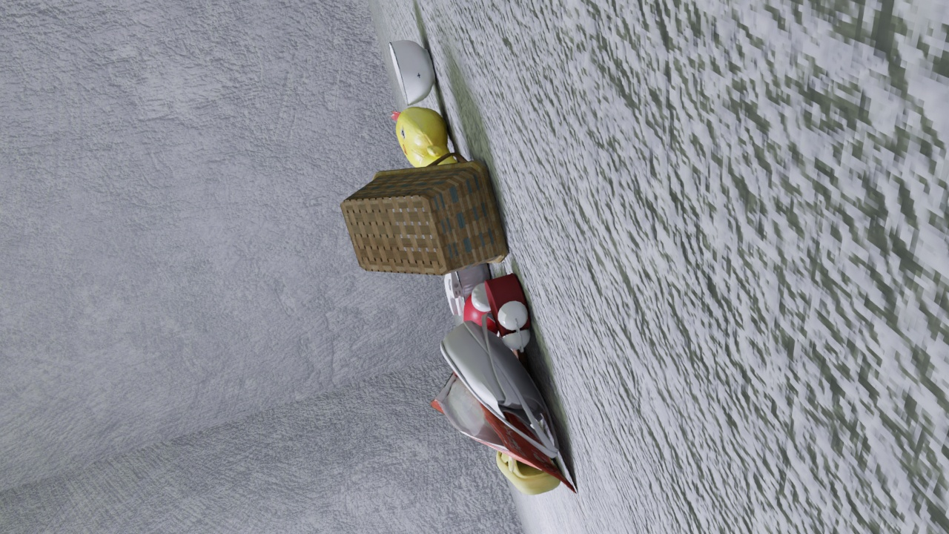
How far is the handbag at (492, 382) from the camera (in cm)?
100.0
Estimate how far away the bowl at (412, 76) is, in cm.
121.0
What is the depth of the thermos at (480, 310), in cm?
119.5
